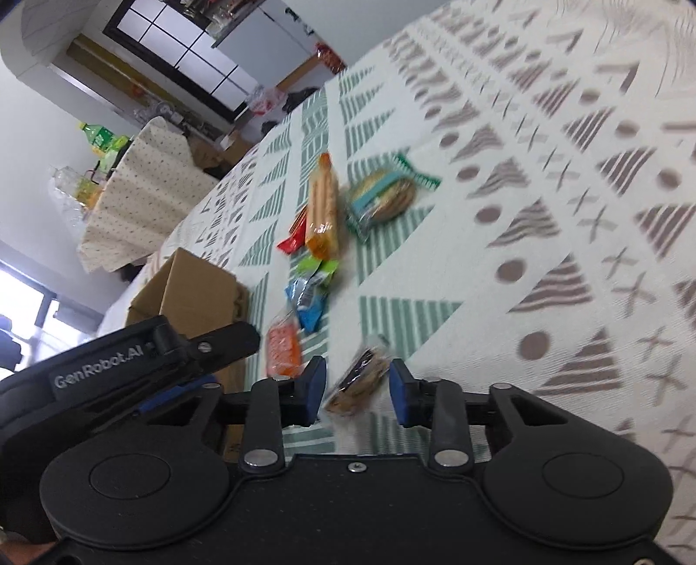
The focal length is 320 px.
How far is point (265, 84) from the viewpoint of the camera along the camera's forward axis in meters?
2.20

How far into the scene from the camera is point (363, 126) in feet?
1.11

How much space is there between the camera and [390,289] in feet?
0.70

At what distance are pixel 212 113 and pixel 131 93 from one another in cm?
93.6

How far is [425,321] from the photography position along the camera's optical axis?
185mm

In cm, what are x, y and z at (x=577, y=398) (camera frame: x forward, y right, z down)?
(11.4, 9.9, 5.0)

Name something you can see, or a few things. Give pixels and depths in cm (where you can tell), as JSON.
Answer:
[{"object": "box", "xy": [191, 291], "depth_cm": 26.5}, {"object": "clear-wrapped brown biscuit pack", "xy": [361, 382]}]

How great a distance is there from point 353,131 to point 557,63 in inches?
9.26

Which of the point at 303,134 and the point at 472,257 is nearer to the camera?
the point at 472,257

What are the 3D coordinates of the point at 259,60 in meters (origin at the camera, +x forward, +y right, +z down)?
(2.011, -0.764, -1.771)

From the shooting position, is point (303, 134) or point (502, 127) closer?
point (502, 127)

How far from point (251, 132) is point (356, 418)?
8.272ft

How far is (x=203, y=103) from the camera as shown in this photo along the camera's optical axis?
2.64 metres

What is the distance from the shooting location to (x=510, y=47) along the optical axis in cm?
22.9

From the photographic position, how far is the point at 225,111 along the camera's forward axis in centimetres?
279.7

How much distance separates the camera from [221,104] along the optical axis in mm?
2710

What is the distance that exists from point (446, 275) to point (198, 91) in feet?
11.21

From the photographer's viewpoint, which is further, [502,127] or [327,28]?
[327,28]
